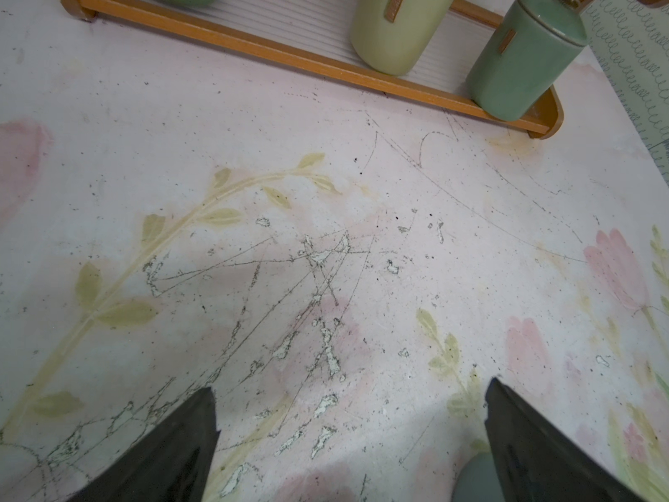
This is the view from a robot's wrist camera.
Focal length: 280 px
If the gripper moves 40 cm in the direction it points, is it still short of the green canister at (538,39), or not? (Y/N)
N
Where do I need to move, side to side and up and down, to be pointing at the green canister at (538,39)? Reply in plain English.
Needs 16.8 cm to the right and 12.8 cm up to point at the green canister at (538,39).
